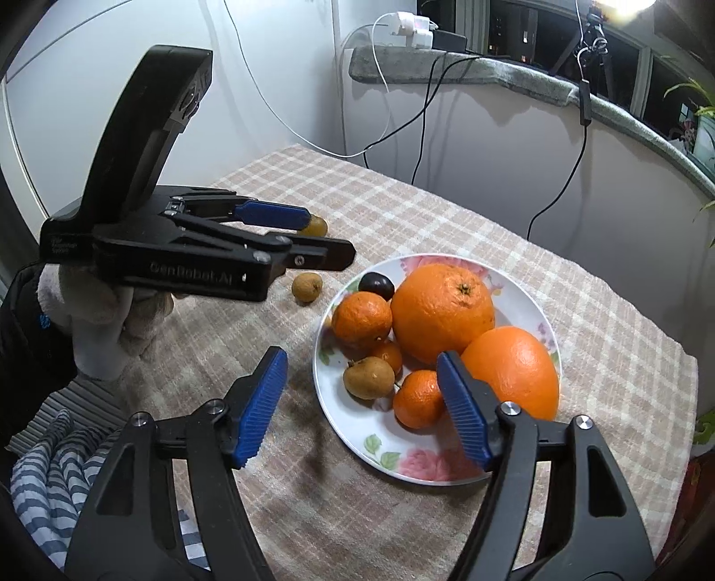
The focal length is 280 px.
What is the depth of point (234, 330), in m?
0.22
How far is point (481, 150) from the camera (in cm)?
39.9
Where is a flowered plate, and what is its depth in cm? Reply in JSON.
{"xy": [423, 456], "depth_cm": 13.3}
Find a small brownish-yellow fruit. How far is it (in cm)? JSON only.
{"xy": [368, 378], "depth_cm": 15.0}
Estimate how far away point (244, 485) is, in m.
0.14
